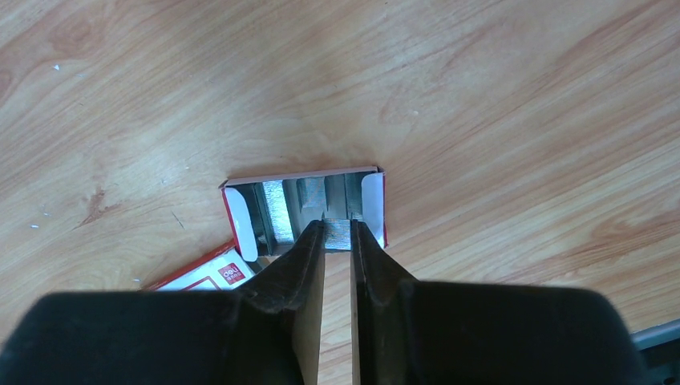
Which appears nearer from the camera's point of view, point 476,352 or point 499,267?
point 476,352

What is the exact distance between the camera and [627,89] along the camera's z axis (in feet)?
0.450

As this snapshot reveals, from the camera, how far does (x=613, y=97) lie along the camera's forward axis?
5.45 inches

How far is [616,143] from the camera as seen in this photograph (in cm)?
14.6

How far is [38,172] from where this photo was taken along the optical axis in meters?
0.157

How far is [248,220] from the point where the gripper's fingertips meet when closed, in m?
0.034

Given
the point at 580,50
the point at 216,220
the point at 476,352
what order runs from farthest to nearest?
the point at 216,220 → the point at 580,50 → the point at 476,352

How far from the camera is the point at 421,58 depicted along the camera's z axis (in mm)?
134

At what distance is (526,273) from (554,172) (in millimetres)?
55

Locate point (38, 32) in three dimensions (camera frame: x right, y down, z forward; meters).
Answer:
(-0.116, -0.061, 0.133)

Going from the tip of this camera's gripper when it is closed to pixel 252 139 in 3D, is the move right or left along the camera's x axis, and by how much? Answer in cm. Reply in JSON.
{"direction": "left", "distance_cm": 3.1}

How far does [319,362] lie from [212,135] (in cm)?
14.5

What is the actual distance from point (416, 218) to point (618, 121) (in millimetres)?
93

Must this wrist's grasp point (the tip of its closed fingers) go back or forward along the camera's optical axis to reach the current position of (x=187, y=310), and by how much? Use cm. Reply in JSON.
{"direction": "back", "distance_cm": 11.6}

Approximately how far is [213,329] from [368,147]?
0.404 feet

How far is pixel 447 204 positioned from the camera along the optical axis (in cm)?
16.0

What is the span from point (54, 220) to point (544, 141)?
23.1 cm

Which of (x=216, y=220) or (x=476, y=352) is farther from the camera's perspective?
(x=216, y=220)

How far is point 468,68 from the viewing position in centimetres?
13.5

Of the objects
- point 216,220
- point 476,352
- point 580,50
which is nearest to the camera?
point 476,352

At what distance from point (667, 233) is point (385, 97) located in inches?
5.99

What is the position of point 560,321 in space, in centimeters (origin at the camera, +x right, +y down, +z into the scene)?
(2.1, 1.2, 3.2)

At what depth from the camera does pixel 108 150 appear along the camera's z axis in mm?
152

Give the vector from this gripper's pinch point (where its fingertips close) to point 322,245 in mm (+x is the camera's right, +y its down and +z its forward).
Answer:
(1, 2, -24)

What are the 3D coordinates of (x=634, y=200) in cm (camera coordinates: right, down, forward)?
(13.7, 0.5, 15.7)

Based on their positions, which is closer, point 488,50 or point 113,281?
point 488,50

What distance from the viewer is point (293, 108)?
0.143 m
